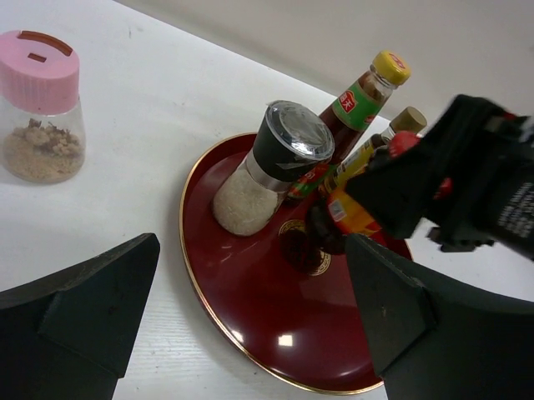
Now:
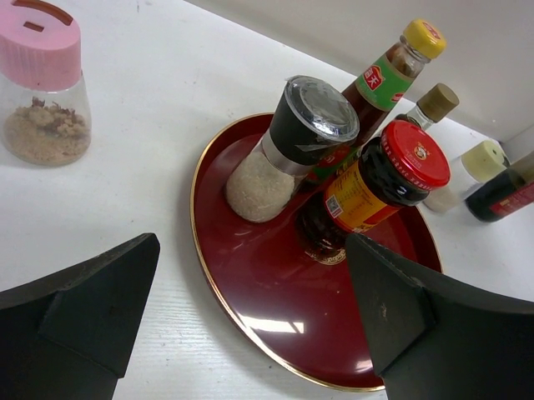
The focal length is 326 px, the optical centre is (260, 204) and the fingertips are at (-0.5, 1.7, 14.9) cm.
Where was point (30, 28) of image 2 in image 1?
[34, 59]
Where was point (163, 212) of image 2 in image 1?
[154, 226]
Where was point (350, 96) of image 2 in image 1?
[326, 118]
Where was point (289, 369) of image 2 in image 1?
[275, 375]
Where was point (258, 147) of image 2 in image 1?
[242, 165]
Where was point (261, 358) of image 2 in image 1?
[247, 365]
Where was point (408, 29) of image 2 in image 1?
[376, 59]
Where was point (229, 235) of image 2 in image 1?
[216, 248]
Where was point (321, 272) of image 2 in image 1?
[306, 282]
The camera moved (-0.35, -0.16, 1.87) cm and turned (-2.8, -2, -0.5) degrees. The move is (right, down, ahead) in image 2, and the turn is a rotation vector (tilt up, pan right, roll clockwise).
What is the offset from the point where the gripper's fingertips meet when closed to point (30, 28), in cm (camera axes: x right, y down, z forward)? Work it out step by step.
In image 1: (34, 59)
Lens distortion: small, but there's too little parallax to triangulate reliably
Depth ~ 18.9 cm
Right of the camera ~ -13.5 cm
Down from the camera ~ -10.4 cm
From the fingertips = (right, down, depth) - fingertips = (-13.5, -10.4, 18.9) - (-0.5, 1.7, 14.9) = (-13.0, -12.1, 4.0) cm
Would closing now pinch that exact spot? no
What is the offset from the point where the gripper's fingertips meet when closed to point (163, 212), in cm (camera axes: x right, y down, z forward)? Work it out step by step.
In image 1: (154, 226)
Lens distortion: small
Corrected for the turn = (154, 226) rotated by (2.8, 2, 0.5) degrees = (167, 209)
Parallax in x = 167 - 163 = 4 px, too small to triangulate
Depth ~ 28.5 cm
Right of the camera = (x - centre x) * depth / focal length = (163 - 260) * 28.5 / 326 = -8.5 cm
Down from the camera = (y - centre y) * depth / focal length = (212 - 204) * 28.5 / 326 = 0.7 cm
From the fingertips = (right, down, depth) - fingertips = (-8.5, 0.7, 28.5) - (-0.5, 1.7, 14.9) = (-8.0, -1.0, 13.6) cm
Would closing now pinch that exact spot? no
